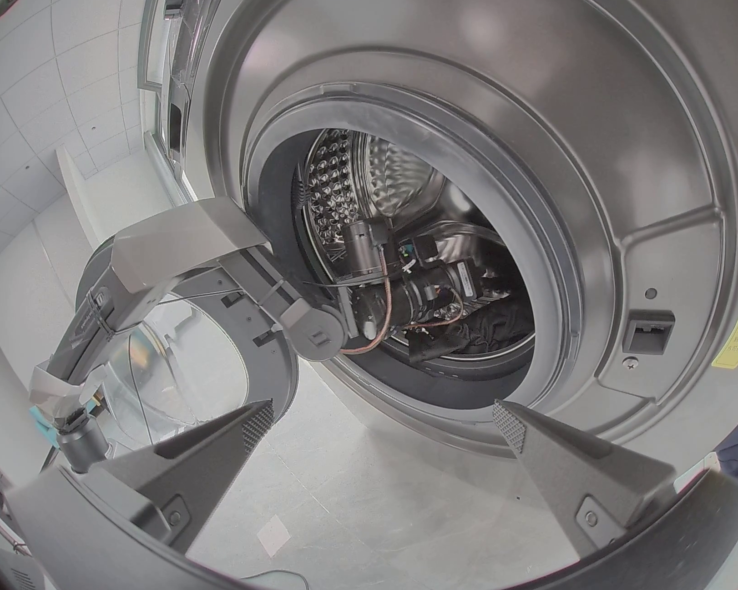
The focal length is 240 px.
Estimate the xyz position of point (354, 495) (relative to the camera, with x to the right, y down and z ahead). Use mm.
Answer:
(-38, 476, 462)

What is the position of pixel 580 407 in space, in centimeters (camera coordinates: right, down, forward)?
(13.3, 7.4, 10.9)

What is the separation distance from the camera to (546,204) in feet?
0.226

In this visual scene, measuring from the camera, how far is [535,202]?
71mm

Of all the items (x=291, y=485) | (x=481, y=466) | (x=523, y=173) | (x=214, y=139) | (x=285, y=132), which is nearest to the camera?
(x=523, y=173)

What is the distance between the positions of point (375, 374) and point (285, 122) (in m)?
0.295

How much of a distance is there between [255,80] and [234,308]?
28.7 cm

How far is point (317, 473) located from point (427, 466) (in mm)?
301

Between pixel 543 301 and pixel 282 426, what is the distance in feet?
2.935

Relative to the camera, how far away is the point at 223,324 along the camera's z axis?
0.323m

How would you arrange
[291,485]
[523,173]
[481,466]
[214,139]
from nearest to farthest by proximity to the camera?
[523,173]
[214,139]
[481,466]
[291,485]

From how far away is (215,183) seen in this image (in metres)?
0.241

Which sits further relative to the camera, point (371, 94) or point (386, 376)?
point (386, 376)

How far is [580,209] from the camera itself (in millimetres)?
62

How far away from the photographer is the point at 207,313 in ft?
1.025

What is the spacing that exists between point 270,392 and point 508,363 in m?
0.371

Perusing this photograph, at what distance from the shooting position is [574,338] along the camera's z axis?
0.292ft

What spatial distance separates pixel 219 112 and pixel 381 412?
17.93 inches

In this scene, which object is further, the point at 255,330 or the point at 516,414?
the point at 255,330

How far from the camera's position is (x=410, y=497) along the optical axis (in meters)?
0.412

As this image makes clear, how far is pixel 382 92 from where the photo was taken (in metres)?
0.077

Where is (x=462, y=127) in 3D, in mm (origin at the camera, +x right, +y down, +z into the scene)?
(34, -61, 70)

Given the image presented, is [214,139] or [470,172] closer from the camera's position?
[470,172]
